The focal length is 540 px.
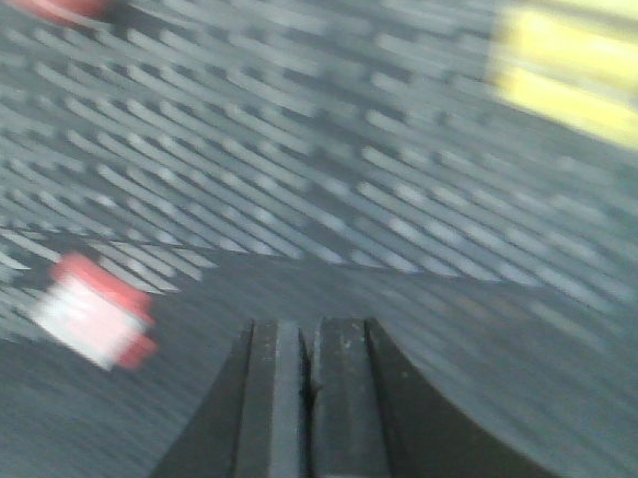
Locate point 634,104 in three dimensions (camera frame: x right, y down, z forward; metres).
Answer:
(0.132, -0.057, 0.230)

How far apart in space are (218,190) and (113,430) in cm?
15.2

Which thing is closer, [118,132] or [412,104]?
[412,104]

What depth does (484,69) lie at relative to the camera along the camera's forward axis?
0.234 meters

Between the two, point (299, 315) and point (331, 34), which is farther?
point (299, 315)

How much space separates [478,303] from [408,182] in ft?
0.216

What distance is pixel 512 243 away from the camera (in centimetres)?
25.0

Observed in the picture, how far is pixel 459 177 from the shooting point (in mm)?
246

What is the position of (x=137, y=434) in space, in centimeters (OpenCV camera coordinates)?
(-10.1, 10.8, 30.6)

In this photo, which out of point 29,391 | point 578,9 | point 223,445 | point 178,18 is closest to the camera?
point 223,445

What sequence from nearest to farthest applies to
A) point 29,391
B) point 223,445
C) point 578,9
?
1. point 223,445
2. point 578,9
3. point 29,391

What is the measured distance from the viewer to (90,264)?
285 millimetres

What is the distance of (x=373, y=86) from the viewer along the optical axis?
242 mm

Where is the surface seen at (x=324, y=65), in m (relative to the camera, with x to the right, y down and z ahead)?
(0.002, -0.079, 0.243)

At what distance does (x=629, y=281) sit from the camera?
245 millimetres

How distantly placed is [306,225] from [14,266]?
0.162m

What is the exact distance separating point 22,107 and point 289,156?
139mm

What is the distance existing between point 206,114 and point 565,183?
0.166 metres

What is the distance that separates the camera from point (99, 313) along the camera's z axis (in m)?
0.291

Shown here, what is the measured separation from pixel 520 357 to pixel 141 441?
0.676 ft

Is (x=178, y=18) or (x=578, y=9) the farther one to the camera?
(x=178, y=18)

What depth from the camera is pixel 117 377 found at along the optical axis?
0.299 metres

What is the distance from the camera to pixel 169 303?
0.283 metres
